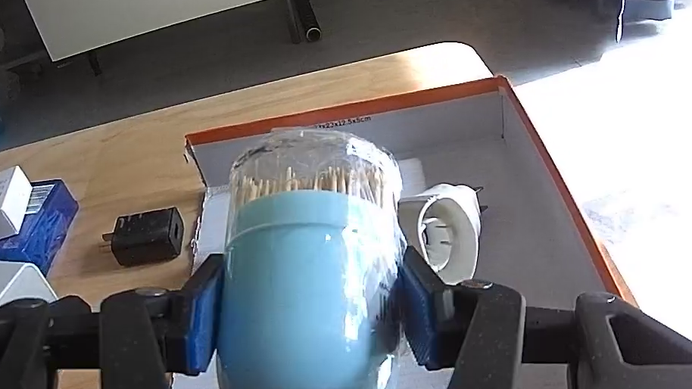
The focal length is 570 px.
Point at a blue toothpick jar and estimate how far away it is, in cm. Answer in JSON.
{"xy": [308, 310], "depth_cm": 10.2}
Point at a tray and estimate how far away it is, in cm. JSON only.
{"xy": [547, 159], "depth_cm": 28.8}
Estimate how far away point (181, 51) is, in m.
1.526
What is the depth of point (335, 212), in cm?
11.4
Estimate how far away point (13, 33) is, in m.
1.499
